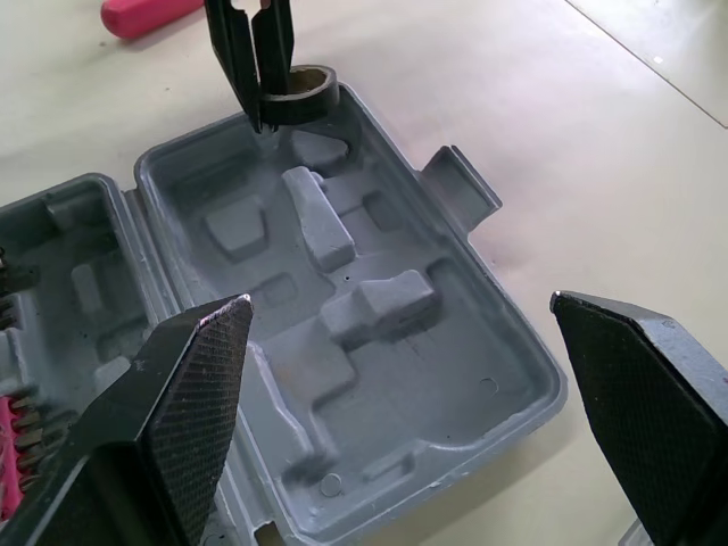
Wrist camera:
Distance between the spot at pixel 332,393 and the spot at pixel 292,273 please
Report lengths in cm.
5.8 cm
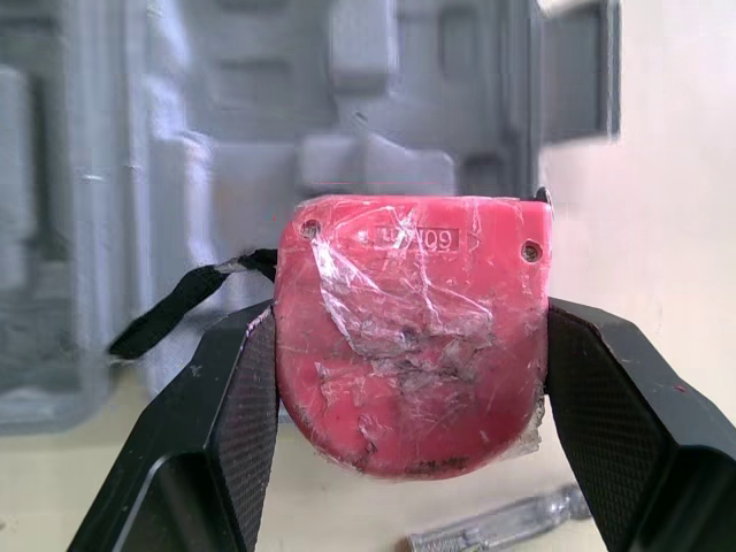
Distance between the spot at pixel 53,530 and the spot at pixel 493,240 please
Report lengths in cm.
16.0 cm
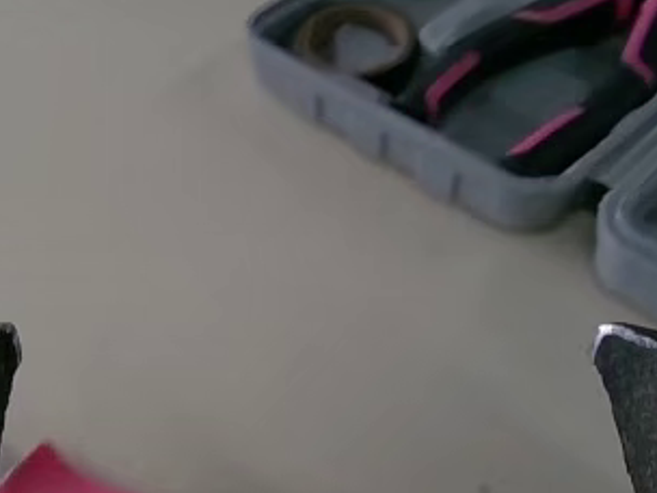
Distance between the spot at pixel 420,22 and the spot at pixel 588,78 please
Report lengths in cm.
5.9 cm
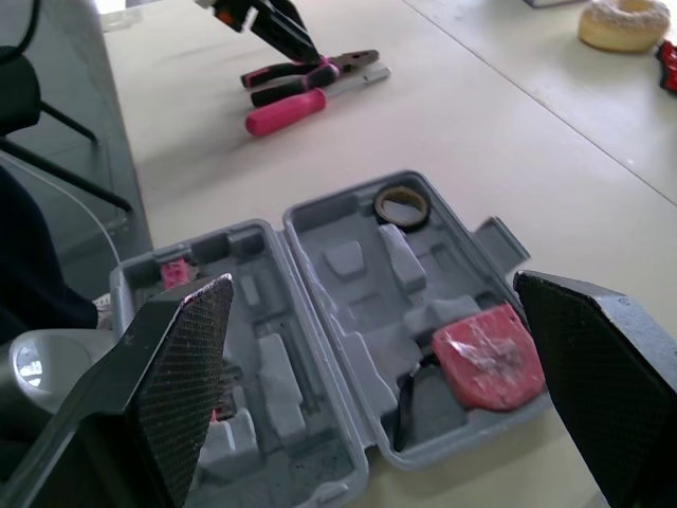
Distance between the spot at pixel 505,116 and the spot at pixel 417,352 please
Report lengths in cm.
26.8 cm
